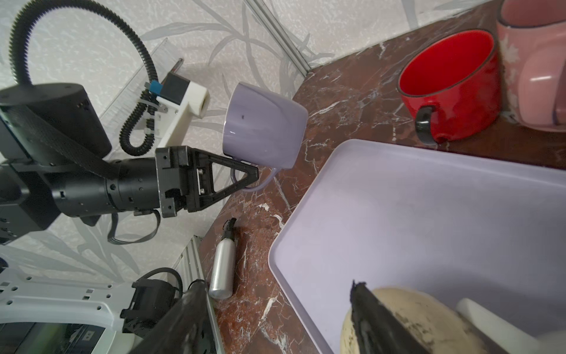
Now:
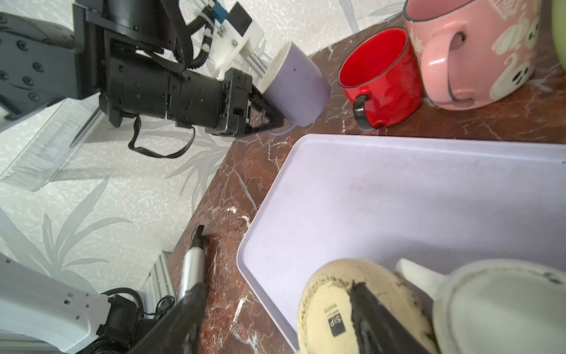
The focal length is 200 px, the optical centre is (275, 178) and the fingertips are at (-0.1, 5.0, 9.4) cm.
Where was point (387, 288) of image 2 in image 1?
[454, 334]
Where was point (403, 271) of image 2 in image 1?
[470, 315]
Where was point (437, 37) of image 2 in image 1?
[545, 49]
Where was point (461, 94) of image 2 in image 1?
[562, 116]
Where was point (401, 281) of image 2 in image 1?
[468, 327]
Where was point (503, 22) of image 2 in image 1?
out of view
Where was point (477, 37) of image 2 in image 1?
out of view
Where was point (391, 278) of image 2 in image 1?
[457, 322]
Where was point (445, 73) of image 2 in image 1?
[553, 92]
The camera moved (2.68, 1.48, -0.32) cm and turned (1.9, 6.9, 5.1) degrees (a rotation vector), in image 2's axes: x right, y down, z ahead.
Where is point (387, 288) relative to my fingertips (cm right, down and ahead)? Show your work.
Match in image 1: (454, 334)
Lens distortion: small
Corrected for the turn = (454, 334) rotated by (-1.9, -6.9, -5.1) degrees = (430, 315)
Parallax in x = 430 − 387 = 43 px
Pixels from centre = 430 − 275 = 155 px
Depth = (focal length × move right − pixels from centre × move ahead) ÷ parallax = (200 × 2.68 − 155 × (-0.32)) ÷ 43 = (536 − (-49.6)) ÷ 43 = 585.6 ÷ 43 = 13.6 cm
Right of the camera ≈ 7.7 cm
Down from the camera ≈ 7.0 cm
From the fingertips = (right, down, depth) − fingertips = (7.7, 7.0, 13.6) − (-0.1, 5.0, 9.4) = (7.8, 2.0, 4.2) cm
If I closed now, would that point be between the fingertips? no
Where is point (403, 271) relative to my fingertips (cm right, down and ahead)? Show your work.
Match in image 1: (470, 315)
Lens distortion: small
Corrected for the turn = (470, 315) rotated by (-1.9, -6.9, -5.1) degrees = (441, 294)
Parallax in x = 441 − 403 = 38 px
Pixels from centre = 441 − 275 = 166 px
Depth = (focal length × move right − pixels from centre × move ahead) ÷ parallax = (200 × 2.68 − 166 × (-0.32)) ÷ 38 = (536 − (-53.12)) ÷ 38 = 589.12 ÷ 38 = 15.5 cm
Right of the camera ≈ 10.0 cm
Down from the camera ≈ 6.8 cm
From the fingertips = (right, down, depth) − fingertips = (10.0, 6.8, 15.5) − (-0.1, 5.0, 9.4) = (10.1, 1.8, 6.1) cm
If I closed now, would that point be between the fingertips? no
